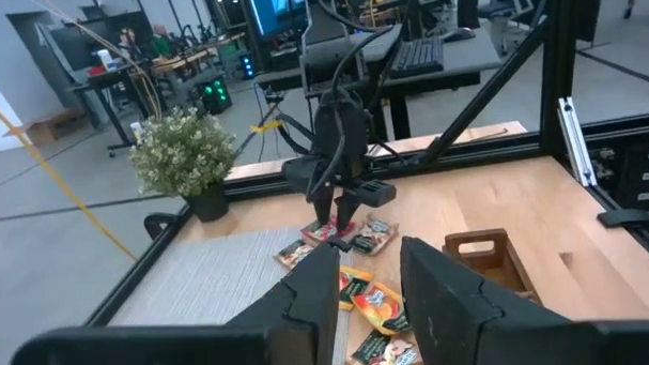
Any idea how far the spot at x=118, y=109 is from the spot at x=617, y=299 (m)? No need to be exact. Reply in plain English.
About 5.01 meters, straight-line.
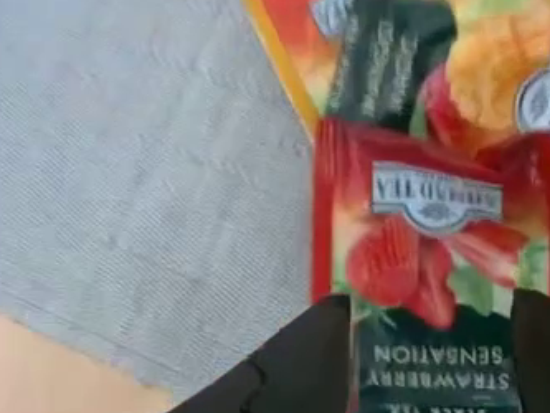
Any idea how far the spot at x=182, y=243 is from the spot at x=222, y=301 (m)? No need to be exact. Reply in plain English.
About 0.02 meters, straight-line.
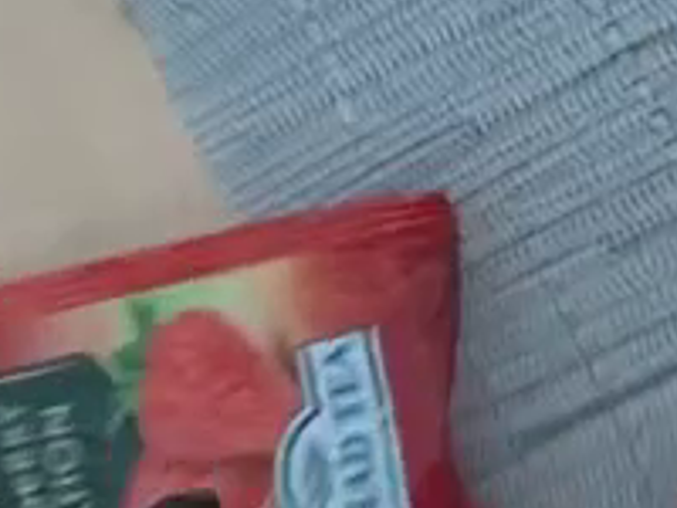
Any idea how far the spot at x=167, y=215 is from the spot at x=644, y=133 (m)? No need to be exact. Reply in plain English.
About 0.06 meters, straight-line.
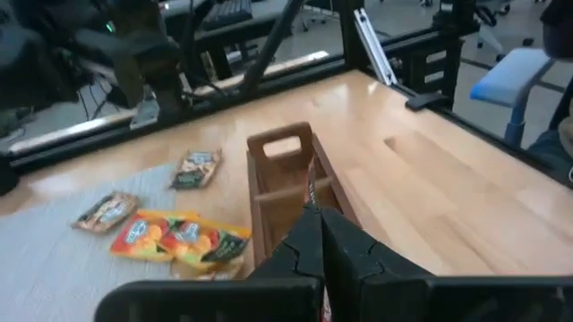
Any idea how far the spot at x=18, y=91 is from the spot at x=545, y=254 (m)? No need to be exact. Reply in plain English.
About 0.40 meters, straight-line.
